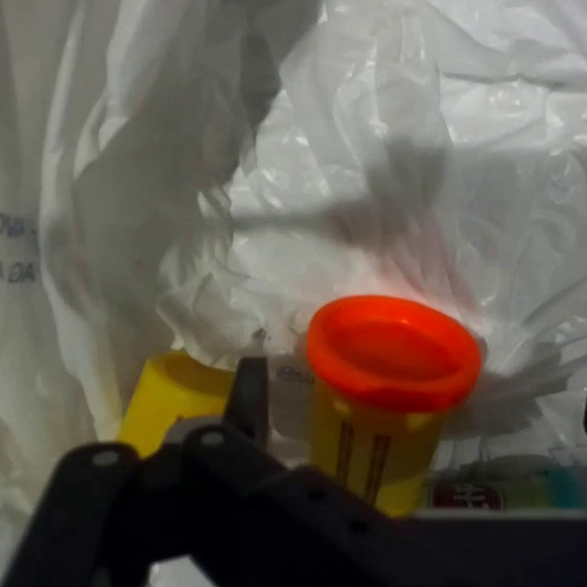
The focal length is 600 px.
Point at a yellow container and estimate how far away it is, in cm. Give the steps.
Location: (392, 353)
Edges: (310, 363), (442, 426)
Size in the image = √((442 - 310)² + (426 - 363)²) = 146 px
Actual size ≈ 4.2 cm
Depth = focal length × actual size / size in the image = 600 × 4.2 / 146 = 17.3 cm
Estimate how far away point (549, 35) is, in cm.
15.7
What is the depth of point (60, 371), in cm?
16.7
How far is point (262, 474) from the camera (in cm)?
9.9
